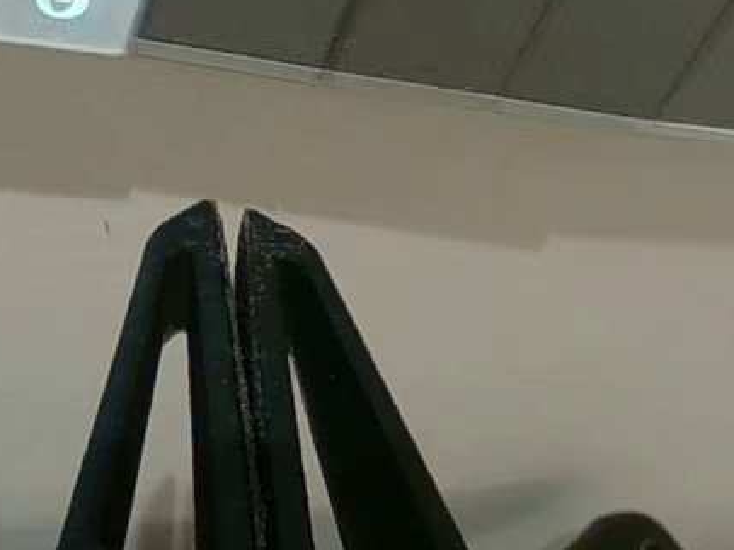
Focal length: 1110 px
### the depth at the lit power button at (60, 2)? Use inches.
About 5.4 in from the camera.

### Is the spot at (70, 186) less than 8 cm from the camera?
no

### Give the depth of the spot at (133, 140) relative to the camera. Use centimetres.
Looks like 18.1 cm.

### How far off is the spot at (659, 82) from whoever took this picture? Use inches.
Roughly 7.1 in from the viewpoint.

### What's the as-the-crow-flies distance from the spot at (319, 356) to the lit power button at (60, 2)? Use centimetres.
It's about 6.2 cm.

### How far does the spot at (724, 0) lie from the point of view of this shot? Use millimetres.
Approximately 173 mm.

